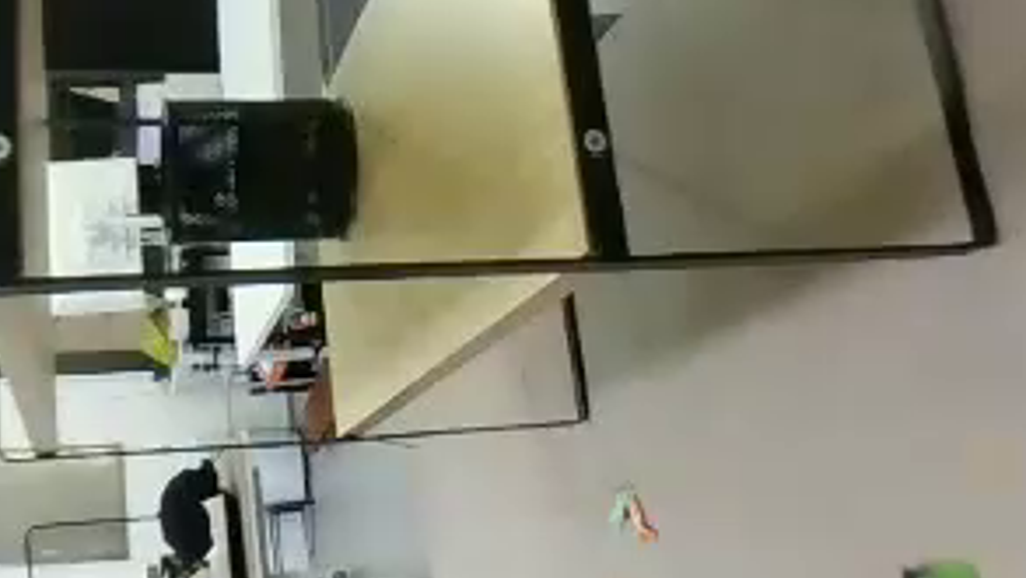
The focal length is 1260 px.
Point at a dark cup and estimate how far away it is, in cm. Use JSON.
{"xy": [246, 166], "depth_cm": 66.8}
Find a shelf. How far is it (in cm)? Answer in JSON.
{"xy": [555, 40], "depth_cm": 40.6}
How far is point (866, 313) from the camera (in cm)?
52.0
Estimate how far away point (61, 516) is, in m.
6.222
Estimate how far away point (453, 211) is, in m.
0.519
